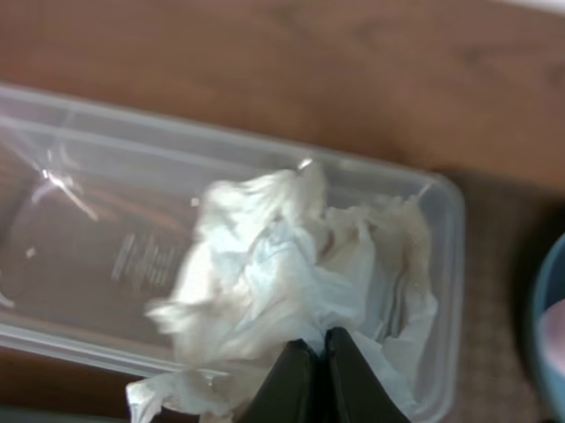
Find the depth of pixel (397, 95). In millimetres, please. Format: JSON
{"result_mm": 357}
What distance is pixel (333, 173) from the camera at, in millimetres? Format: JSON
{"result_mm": 232}
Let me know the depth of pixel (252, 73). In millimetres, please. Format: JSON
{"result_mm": 368}
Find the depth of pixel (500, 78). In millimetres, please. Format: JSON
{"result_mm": 365}
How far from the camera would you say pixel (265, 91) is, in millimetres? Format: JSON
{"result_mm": 361}
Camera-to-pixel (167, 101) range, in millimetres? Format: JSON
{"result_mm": 356}
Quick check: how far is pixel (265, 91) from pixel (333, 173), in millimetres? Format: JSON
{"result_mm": 164}
